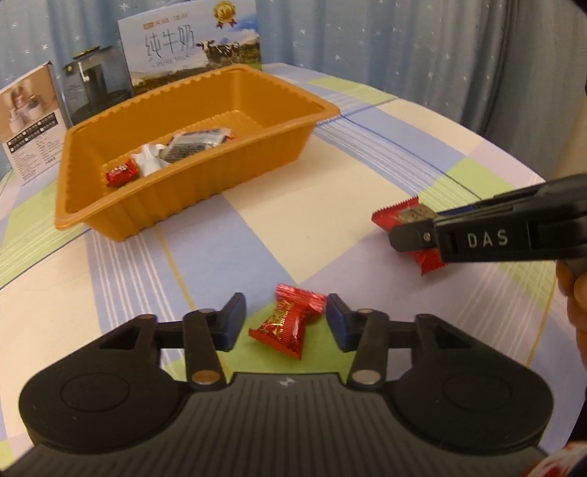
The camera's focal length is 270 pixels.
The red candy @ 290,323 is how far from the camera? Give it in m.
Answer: 0.150 meters
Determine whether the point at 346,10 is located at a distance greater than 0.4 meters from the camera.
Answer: yes
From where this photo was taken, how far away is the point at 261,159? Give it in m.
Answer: 0.253 meters
